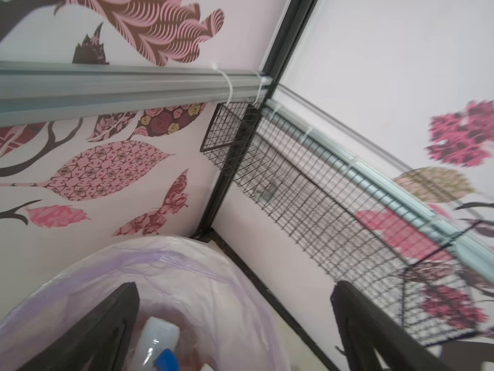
Seen from the wrist camera, the blue cap is offset from the fingertips by 0.102 m to the left.
To point right at the blue cap, the image-frame shift for the gripper is down.
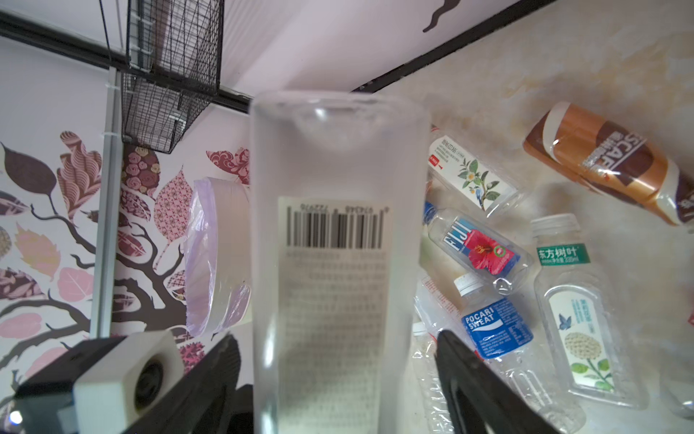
Seen from the wrist camera, the flower label near (454, 163) is offset from the fingertips by 0.163 m to the right.
